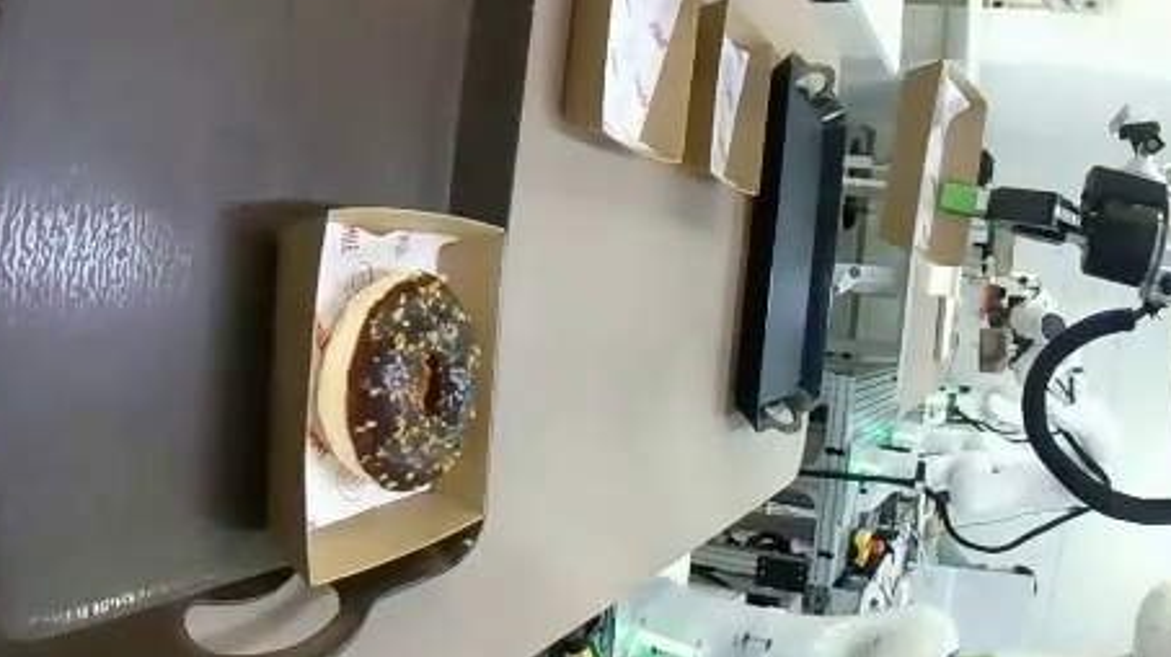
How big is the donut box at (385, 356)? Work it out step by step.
Physical span: about 15.0 cm
Edges: (377, 567), (392, 211)
Span in the image = sqrt((392 - 377)^2 + (567 - 211)^2) = 356 px
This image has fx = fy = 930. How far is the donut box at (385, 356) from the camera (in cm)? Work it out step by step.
Depth = focal length * physical span / span in the image = 930 * 15.0 / 356 = 39.2 cm
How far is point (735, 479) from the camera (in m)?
0.97
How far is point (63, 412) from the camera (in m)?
0.25
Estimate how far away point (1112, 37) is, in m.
3.68
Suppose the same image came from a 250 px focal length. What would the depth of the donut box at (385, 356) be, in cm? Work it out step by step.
Depth = focal length * physical span / span in the image = 250 * 15.0 / 356 = 10.5 cm
